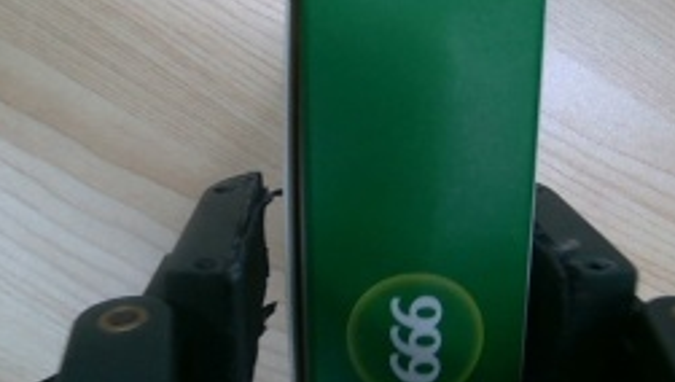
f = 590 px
point x=114, y=127 camera range: 20.3 cm
point x=563, y=103 camera range: 20.7 cm
point x=275, y=367 camera range: 22.4 cm
point x=264, y=71 camera range: 20.1 cm
point x=219, y=60 camera range: 20.0 cm
